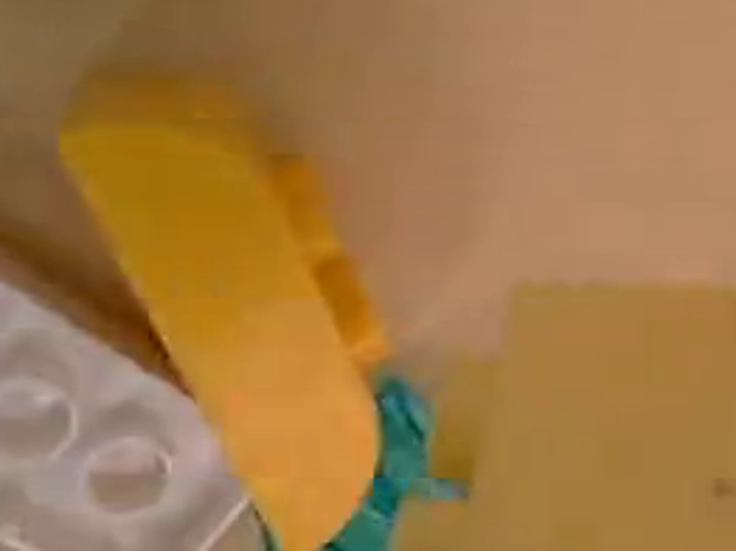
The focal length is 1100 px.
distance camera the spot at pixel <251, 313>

14.0cm

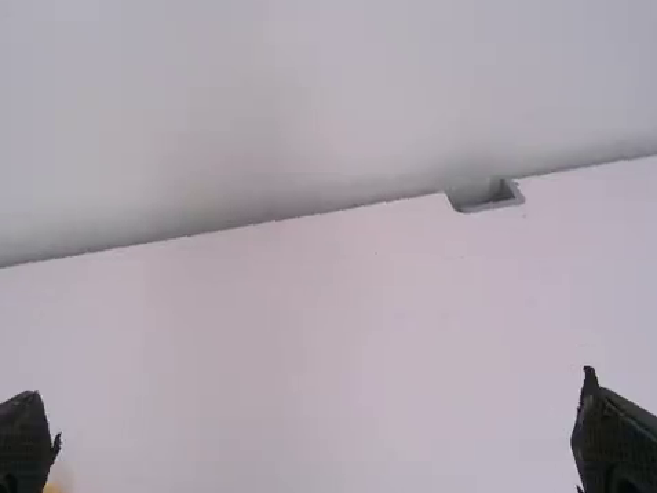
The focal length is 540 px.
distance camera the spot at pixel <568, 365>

37.9cm

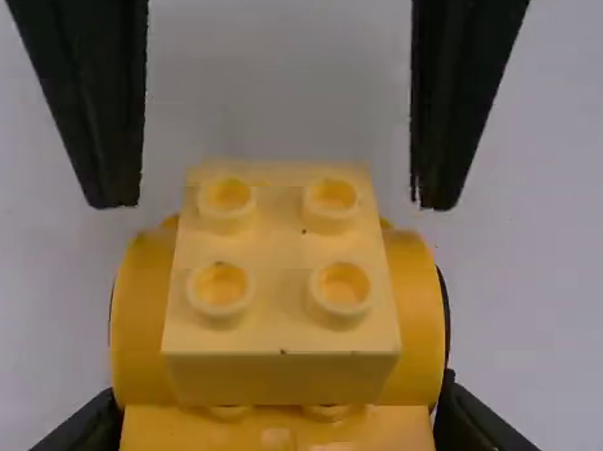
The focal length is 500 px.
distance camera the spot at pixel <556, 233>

13.4cm

